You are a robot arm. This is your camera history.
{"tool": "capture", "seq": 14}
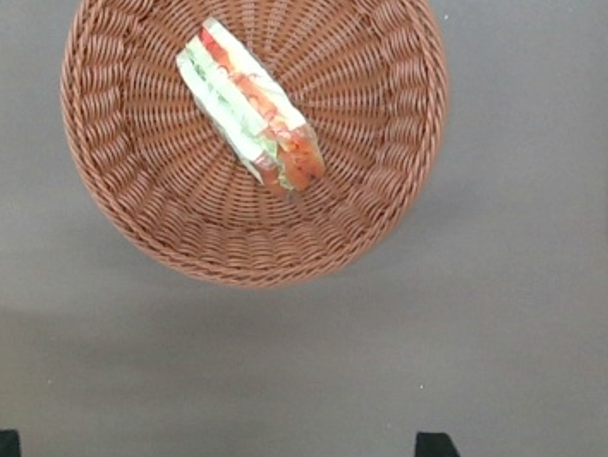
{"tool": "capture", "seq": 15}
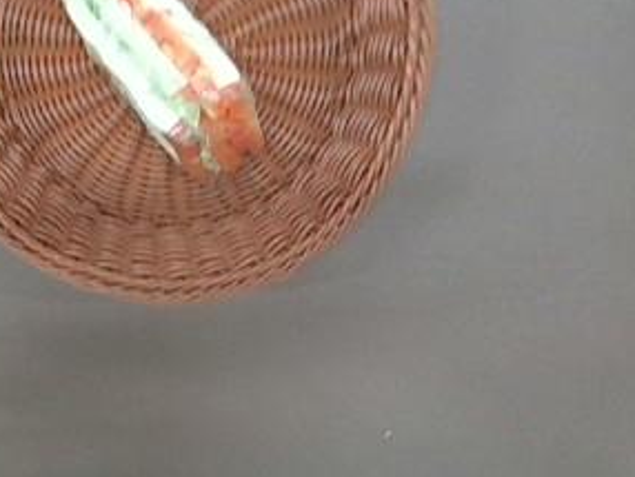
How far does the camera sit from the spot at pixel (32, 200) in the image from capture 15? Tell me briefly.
20 inches, roughly.
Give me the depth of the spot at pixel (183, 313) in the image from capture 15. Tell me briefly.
Roughly 23 inches.
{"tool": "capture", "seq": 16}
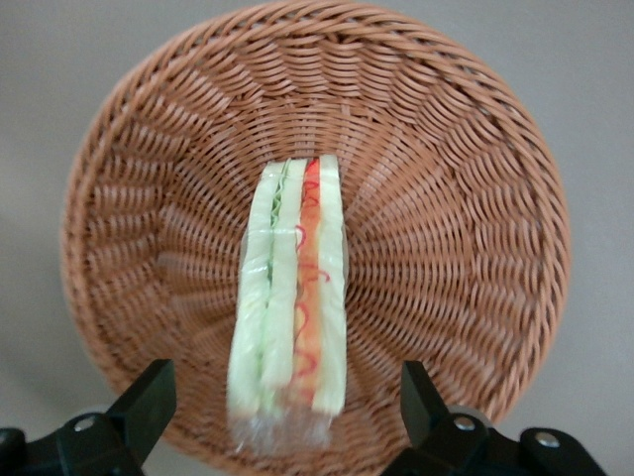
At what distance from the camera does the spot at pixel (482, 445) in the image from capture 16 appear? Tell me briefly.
Roughly 4 inches.
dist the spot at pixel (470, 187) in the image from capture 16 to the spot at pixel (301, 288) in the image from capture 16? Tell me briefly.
Best guess: 5 inches.
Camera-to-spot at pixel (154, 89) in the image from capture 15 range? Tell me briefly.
Its depth is about 16 inches.
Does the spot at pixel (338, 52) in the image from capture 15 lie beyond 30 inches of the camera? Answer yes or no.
No.
